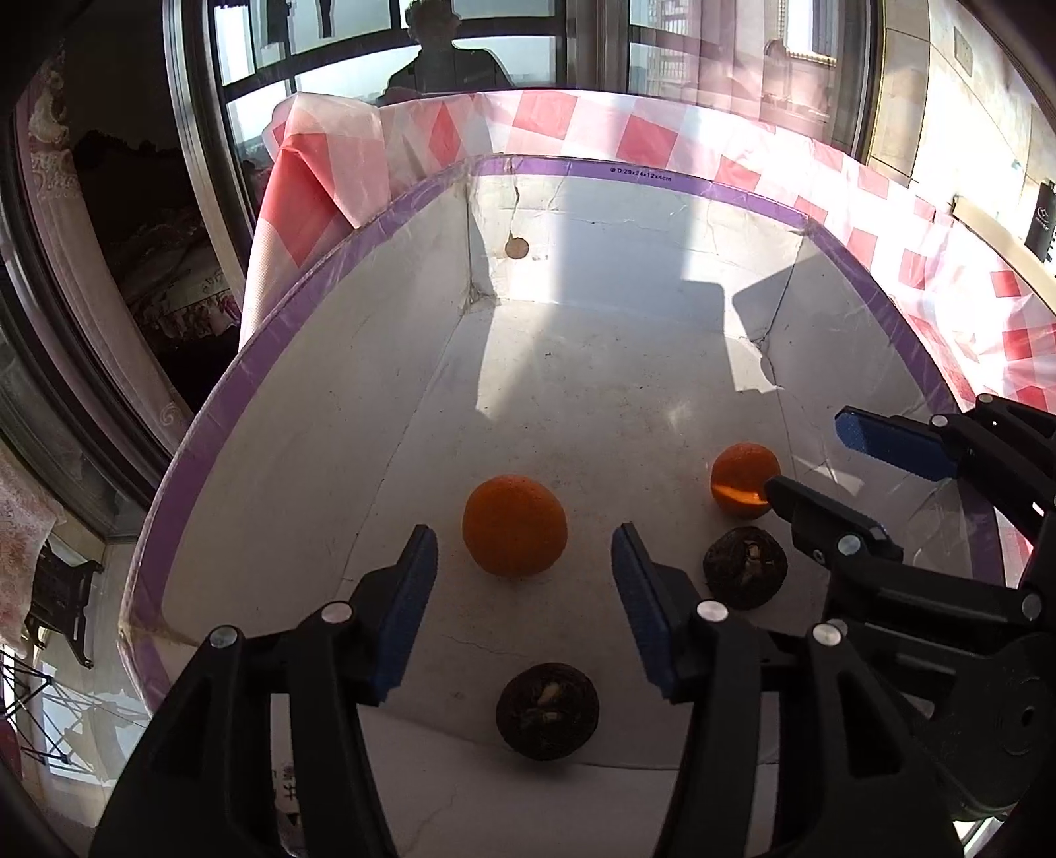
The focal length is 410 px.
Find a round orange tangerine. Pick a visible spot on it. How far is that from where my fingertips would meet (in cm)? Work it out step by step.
Where the fingertips would meet: pixel (526, 541), depth ≈ 13.1 cm
Round orange tangerine: pixel (515, 528), depth ≈ 15.6 cm
Ahead = object depth - fingertip depth = 15.6 - 13.1 = 2.5 cm
Right of the fingertips ≈ -0.4 cm
Down from the fingertips ≈ 0.2 cm
Distance = √(ahead² + right² + down²) = √(2.5² + (-0.4)² + 0.2²) = 2.5 cm
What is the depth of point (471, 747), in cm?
13.1
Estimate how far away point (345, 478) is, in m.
0.179
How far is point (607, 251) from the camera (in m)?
0.270
